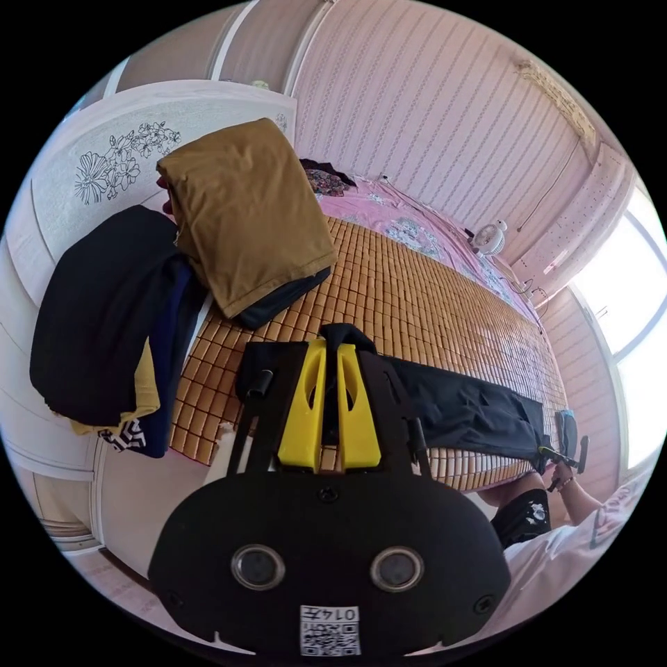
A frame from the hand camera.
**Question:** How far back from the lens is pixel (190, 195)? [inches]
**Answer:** Approx. 8.2 in.

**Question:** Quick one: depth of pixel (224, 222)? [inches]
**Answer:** Approx. 9.8 in.

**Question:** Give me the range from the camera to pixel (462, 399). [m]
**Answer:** Approx. 0.428 m.

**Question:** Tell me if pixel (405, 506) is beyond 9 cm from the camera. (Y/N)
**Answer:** N.

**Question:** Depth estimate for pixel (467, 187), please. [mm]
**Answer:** Approx. 1258 mm.

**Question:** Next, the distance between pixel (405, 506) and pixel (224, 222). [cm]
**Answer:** Approx. 37.0 cm.

